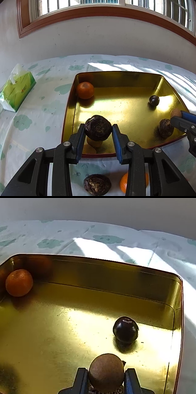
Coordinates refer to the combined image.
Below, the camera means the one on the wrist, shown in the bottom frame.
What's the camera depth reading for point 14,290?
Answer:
24.8 centimetres
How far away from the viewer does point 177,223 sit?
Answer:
49.0 centimetres
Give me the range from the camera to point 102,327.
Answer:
21.0 centimetres
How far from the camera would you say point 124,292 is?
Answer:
24.4 centimetres
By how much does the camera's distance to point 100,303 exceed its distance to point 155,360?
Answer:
6.6 centimetres
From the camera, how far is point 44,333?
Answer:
20.7 centimetres
